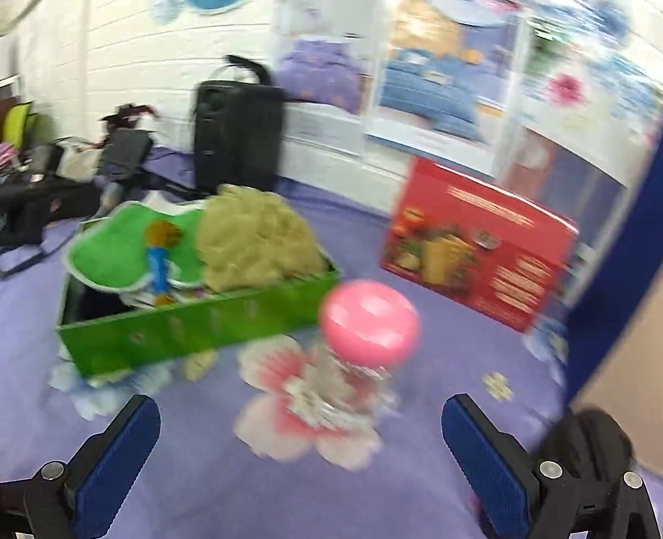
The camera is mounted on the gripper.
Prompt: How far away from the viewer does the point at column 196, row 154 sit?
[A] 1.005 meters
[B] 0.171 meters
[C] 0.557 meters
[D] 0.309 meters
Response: [C] 0.557 meters

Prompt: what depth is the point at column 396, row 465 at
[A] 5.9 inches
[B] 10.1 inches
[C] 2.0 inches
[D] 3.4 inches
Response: [B] 10.1 inches

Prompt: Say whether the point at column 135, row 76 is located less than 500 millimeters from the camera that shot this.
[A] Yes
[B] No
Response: [B] No

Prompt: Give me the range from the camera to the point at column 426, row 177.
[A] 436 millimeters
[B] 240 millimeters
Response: [A] 436 millimeters

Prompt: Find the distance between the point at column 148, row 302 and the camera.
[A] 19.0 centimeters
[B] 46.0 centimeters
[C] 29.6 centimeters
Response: [C] 29.6 centimeters

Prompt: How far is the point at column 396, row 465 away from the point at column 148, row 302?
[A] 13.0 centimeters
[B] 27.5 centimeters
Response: [B] 27.5 centimeters

